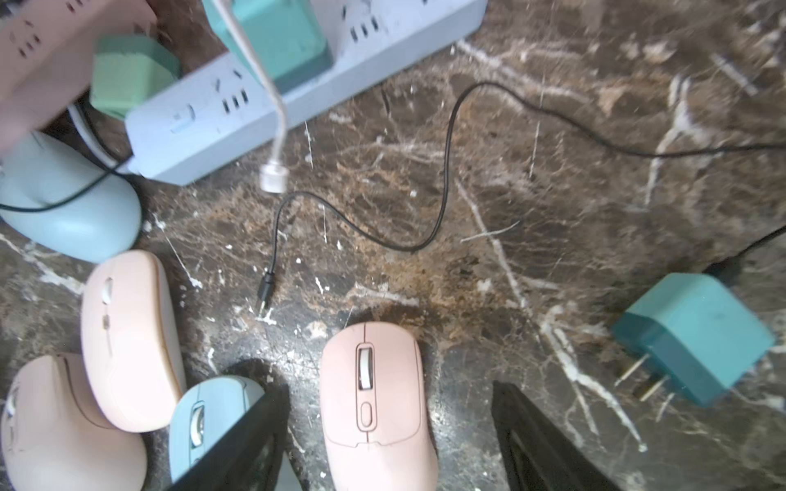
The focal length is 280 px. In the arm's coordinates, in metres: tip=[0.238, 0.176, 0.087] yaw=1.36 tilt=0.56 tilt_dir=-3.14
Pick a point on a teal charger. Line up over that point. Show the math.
Teal charger: at (700, 338)
Going straight down, the gripper lands at: (406, 353)
Gap right in the image ~ 0.137 m
Gap up in the image ~ 0.014 m
Image right, in the arm's axes = (cos(yaw), sin(yaw)) = (cos(1.36), sin(1.36)) = (0.209, 0.978)
Image up, in the arm's axes = (-sin(yaw), cos(yaw)) = (-0.978, 0.209)
Move = gap right * image right + gap up * image up = 0.137 * (0.209, 0.978) + 0.014 * (-0.978, 0.209) = (0.015, 0.137) m
Goal = tip + move = (0.238, 0.176) + (0.015, 0.137) = (0.253, 0.313) m
Distance to move = sqrt(0.015**2 + 0.137**2) = 0.138 m
Lined up already (within 0.02 m)? 0.138 >= 0.02, so no
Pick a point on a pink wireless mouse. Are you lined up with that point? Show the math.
Pink wireless mouse: at (372, 397)
Going straight down, the gripper lands at: (406, 353)
Gap right in the image ~ -0.016 m
Gap up in the image ~ -0.020 m
Image right, in the arm's axes = (cos(yaw), sin(yaw)) = (cos(1.36), sin(1.36)) = (0.209, 0.978)
Image up, in the arm's axes = (-sin(yaw), cos(yaw)) = (-0.978, 0.209)
Move = gap right * image right + gap up * image up = -0.016 * (0.209, 0.978) + (-0.020) * (-0.978, 0.209) = (0.016, -0.020) m
Goal = tip + move = (0.238, 0.176) + (0.016, -0.020) = (0.254, 0.156) m
Distance to move = sqrt(0.016**2 + (-0.020)**2) = 0.026 m
Lined up (within 0.02 m)? 0.026 >= 0.02, so no
